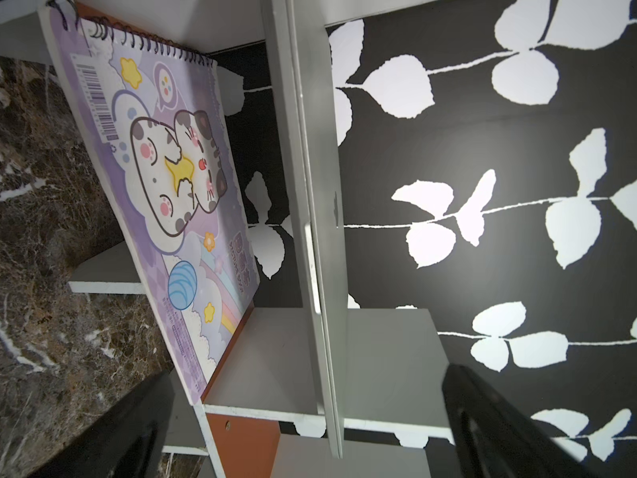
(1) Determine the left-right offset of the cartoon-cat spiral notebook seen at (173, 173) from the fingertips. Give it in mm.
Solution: Something like 111 mm to the left.
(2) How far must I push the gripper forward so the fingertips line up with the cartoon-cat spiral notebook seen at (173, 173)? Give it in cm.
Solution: 16.9 cm along the approach axis.
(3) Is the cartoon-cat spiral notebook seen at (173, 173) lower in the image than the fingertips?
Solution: No.
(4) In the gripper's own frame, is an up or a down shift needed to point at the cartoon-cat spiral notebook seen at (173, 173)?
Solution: Move the gripper up.
